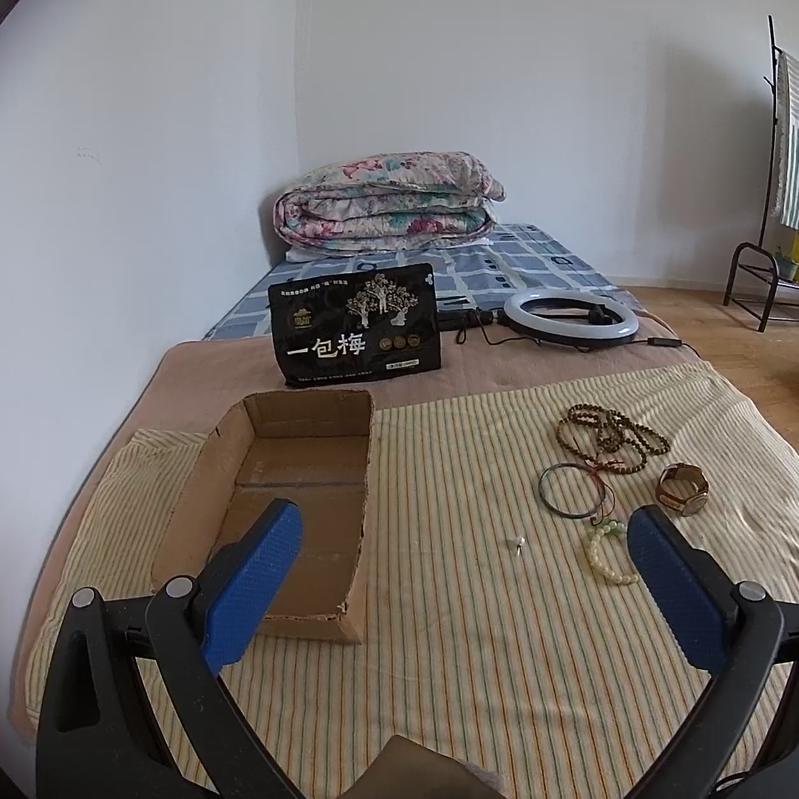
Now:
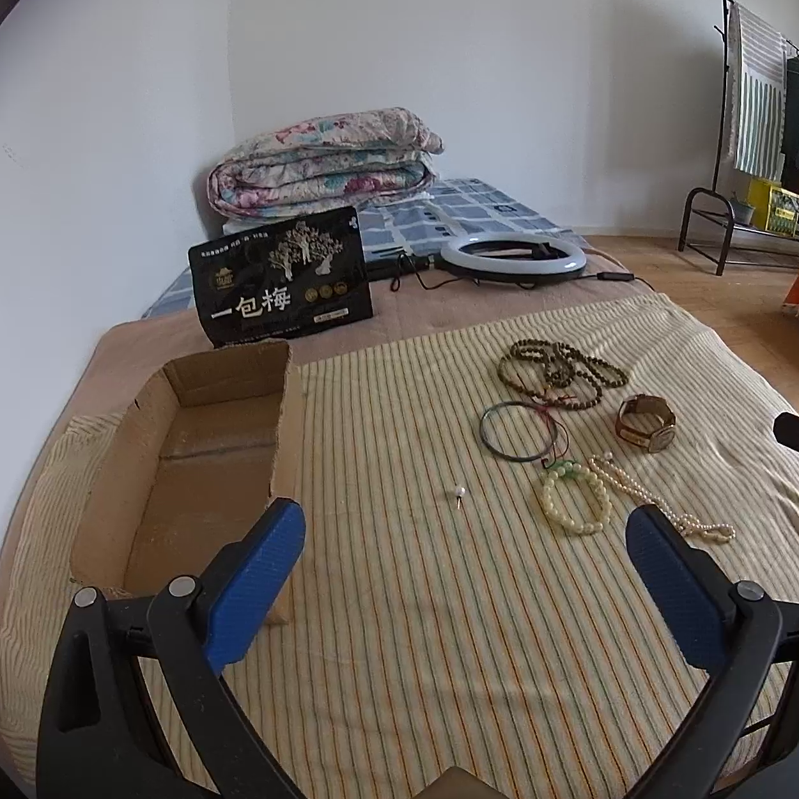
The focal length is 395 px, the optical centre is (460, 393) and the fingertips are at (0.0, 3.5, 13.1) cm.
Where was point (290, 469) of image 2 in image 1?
[371, 510]
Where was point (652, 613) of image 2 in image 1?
[672, 653]
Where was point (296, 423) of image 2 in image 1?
[374, 466]
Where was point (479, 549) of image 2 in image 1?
[533, 591]
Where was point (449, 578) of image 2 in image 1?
[506, 614]
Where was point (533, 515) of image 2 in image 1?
[581, 565]
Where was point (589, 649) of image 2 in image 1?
[618, 679]
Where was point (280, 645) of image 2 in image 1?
[353, 662]
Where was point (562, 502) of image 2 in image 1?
[605, 555]
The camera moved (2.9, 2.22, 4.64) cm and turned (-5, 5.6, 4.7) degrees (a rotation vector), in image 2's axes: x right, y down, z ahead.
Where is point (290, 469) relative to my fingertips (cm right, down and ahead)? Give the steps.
Same point in image 1: (371, 510)
Lens distortion: too large to triangulate
Estimated depth: about 28.6 cm
Right of the camera: about -13.4 cm
Down from the camera: about 6.0 cm
Offset = (right, down, depth) - fingertips = (-13.4, 6.0, 28.6) - (0.0, 3.5, 13.1) = (-13.4, 2.5, 15.5) cm
Would the fingertips close on that exact spot? no
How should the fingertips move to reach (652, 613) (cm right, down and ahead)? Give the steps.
Same point in image 1: (672, 653)
Lens distortion: too large to triangulate
Estimated depth: about 20.9 cm
Right of the camera: about 12.7 cm
Down from the camera: about 14.6 cm
Offset = (right, down, depth) - fingertips = (12.7, 14.6, 20.9) - (0.0, 3.5, 13.1) = (12.7, 11.1, 7.8) cm
Would the fingertips close on that exact spot? no
